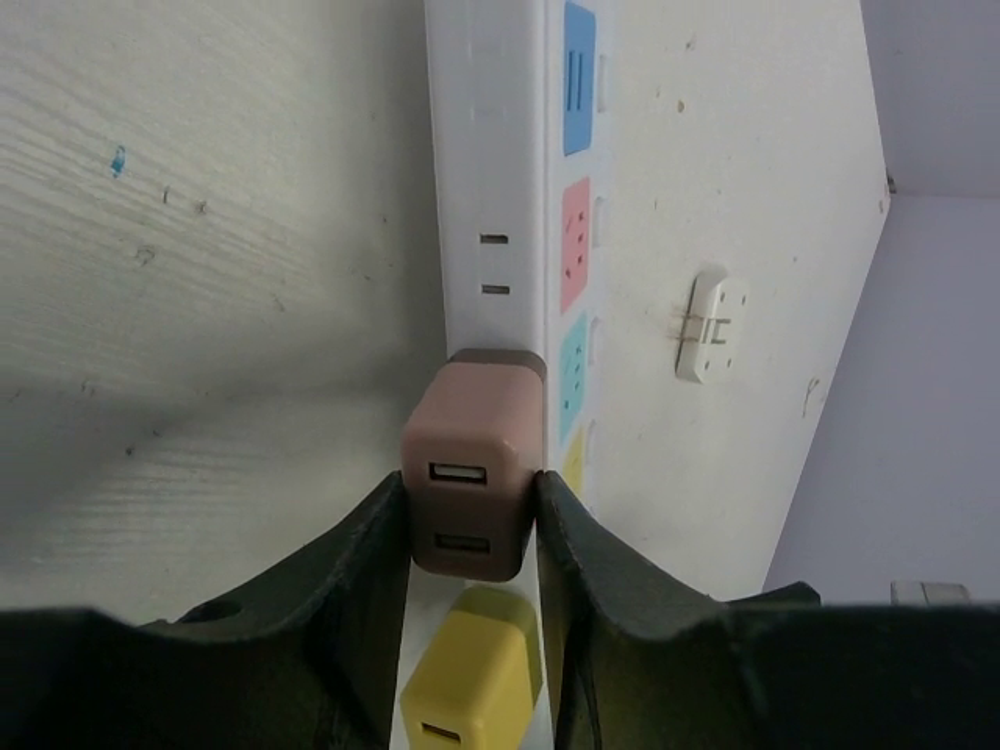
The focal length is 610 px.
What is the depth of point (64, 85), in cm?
11.5
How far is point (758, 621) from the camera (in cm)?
3.4
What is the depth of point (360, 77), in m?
0.160
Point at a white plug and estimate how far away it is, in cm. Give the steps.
Position in the image: (713, 321)
Edge pixels: (701, 383), (724, 268)
Size in pixels = sqrt((724 - 701)**2 + (383 - 268)**2) = 117 px
Physical size ~ 6.9 cm
Distance from the camera = focal length * physical size / size in pixels = 610 * 6.9 / 117 = 36.0 cm
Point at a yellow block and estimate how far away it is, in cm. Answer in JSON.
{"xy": [471, 694], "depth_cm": 15.6}
